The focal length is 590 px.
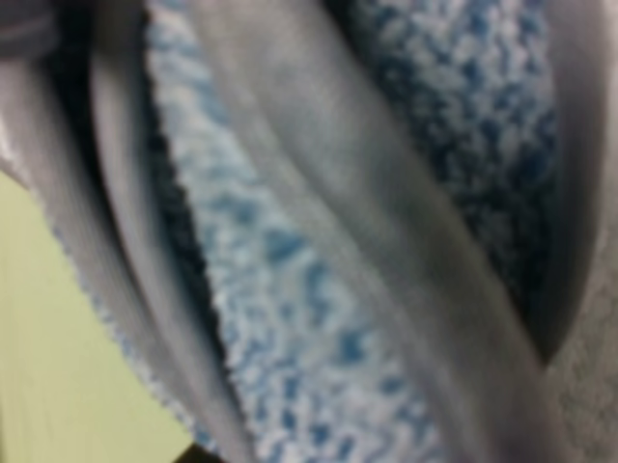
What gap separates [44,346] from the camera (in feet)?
0.751

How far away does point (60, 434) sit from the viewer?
0.769 feet

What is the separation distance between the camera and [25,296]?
8.91 inches

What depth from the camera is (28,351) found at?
230mm

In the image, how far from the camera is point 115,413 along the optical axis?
229mm

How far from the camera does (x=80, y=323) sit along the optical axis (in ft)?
0.737

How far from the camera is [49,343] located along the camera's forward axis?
0.228m

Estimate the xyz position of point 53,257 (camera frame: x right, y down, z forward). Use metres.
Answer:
(-0.095, 0.011, 0.223)

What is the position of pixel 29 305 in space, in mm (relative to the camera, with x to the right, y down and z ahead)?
(-106, 30, 227)

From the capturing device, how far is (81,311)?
0.735ft

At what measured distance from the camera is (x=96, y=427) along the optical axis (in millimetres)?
231
